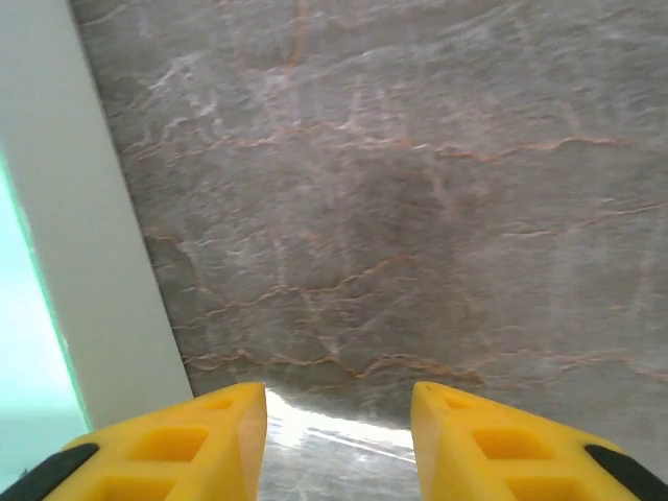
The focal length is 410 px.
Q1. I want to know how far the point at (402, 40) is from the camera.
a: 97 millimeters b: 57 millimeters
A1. a

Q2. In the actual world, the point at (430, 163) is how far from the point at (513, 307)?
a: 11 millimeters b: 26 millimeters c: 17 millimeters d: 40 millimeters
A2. d

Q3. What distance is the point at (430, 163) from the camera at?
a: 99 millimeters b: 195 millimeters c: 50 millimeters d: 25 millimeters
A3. a

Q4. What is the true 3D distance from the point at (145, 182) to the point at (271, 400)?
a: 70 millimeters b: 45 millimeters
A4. a

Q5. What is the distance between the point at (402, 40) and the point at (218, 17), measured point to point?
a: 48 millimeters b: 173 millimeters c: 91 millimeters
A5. a

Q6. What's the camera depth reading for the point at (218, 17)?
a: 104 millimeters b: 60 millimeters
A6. a

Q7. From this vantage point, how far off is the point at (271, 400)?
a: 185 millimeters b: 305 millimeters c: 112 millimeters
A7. c

